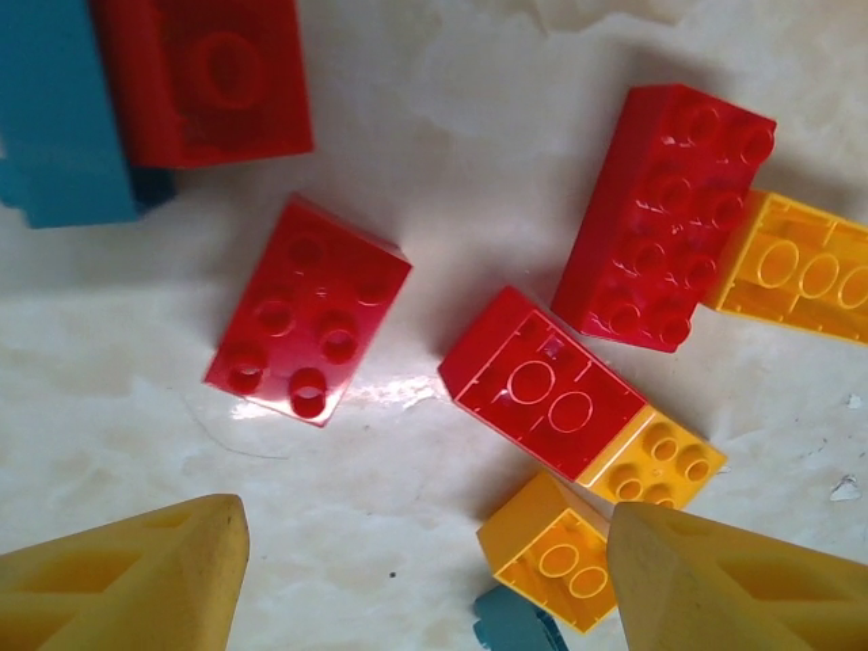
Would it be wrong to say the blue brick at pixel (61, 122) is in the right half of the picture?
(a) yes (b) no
a
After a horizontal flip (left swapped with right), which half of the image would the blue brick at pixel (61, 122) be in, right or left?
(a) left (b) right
b
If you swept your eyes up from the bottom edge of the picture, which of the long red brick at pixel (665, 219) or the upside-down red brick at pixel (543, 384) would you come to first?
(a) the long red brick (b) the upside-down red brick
b
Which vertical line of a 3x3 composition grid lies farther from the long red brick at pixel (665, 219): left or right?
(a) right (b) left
b
